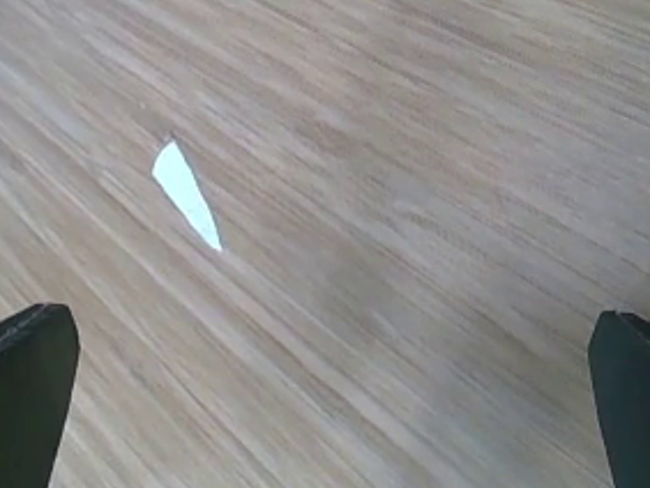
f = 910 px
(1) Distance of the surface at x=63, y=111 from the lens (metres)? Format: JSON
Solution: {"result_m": 0.273}
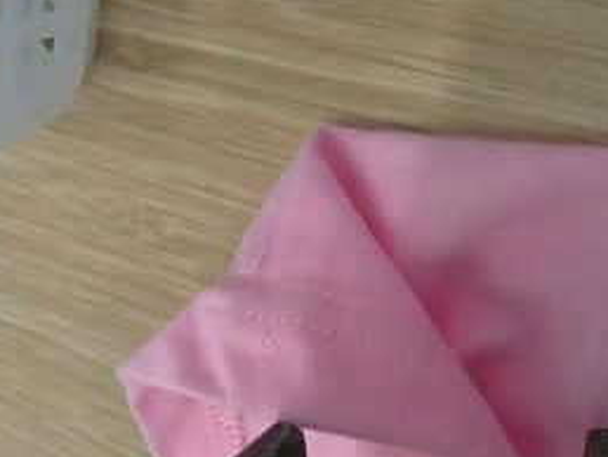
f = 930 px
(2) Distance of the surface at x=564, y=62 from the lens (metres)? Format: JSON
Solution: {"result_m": 0.138}
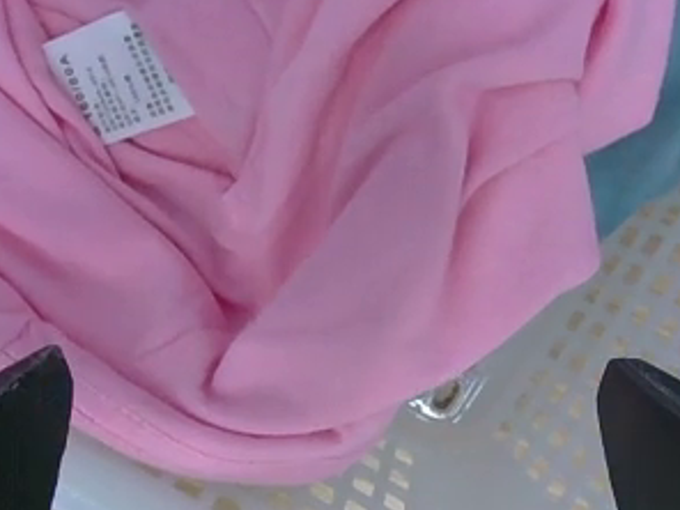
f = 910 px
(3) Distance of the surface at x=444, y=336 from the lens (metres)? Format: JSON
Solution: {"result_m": 0.207}
